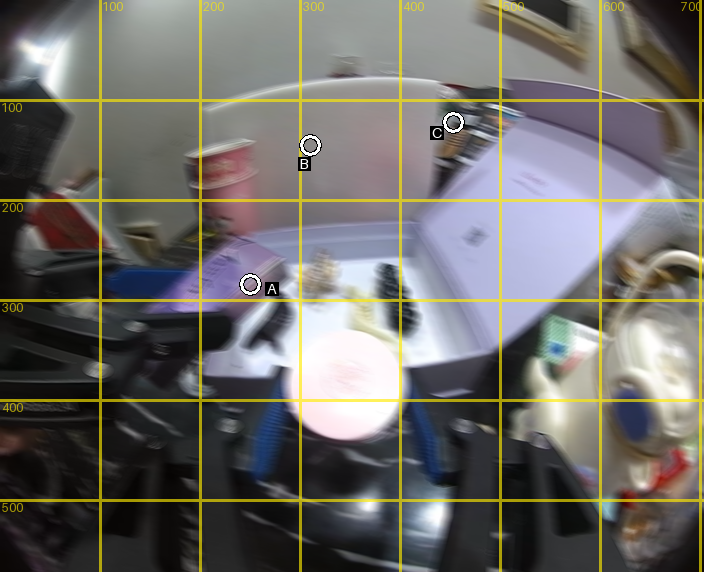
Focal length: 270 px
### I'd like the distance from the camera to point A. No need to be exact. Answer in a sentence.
It's 120 mm away.

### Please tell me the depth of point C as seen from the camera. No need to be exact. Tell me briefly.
About 325 mm.

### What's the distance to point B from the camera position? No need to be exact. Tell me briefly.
Roughly 306 mm.

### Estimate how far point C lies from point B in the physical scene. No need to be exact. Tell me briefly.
Looks like 222 mm.

